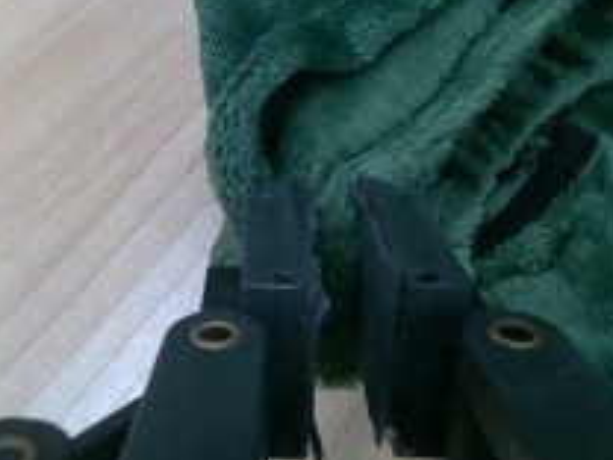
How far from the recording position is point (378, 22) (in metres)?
0.100

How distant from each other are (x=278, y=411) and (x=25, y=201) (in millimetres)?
128

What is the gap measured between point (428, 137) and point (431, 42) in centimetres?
1.6

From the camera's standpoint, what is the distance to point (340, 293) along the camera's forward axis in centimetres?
10.0

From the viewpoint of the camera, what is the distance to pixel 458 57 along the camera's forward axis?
4.15 inches

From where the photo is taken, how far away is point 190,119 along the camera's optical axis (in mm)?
188

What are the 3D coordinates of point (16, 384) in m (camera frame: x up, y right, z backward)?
(-0.040, -0.075, -0.162)

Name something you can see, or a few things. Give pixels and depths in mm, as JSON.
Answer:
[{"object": "fleece", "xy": [523, 110], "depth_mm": 138}]

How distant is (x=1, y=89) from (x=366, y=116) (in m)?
0.138

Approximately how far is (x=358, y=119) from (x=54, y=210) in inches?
4.38

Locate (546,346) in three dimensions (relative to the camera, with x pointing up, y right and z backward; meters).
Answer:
(-0.012, 0.026, -0.071)

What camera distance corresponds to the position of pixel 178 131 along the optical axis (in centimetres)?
18.6

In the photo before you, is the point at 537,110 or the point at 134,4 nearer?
the point at 537,110

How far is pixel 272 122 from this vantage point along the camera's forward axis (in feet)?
0.343

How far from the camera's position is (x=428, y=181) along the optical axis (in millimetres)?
106

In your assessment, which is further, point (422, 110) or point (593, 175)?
point (593, 175)

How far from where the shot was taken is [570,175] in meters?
0.152

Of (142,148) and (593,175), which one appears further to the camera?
(142,148)
